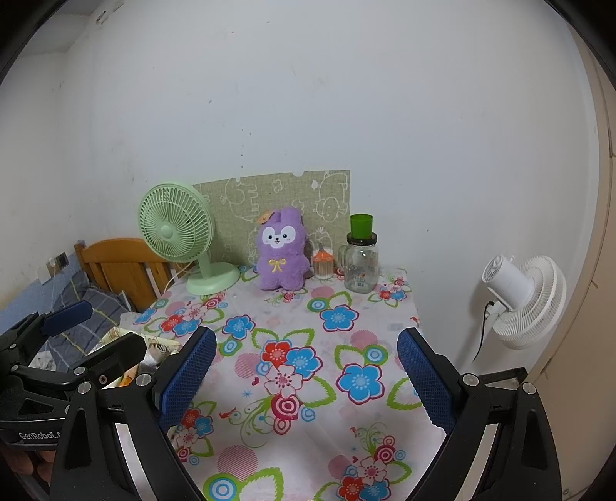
If the purple plush toy at pixel (283, 263) is nudged a bit to the right in the camera view, does the horizontal gap between it and the green desk fan at pixel (176, 221) shrink? no
If a robot told to pick up whichever of the purple plush toy at pixel (283, 263) or the green desk fan at pixel (176, 221) is on the left grabbed the wrong one, which did it grab? the purple plush toy
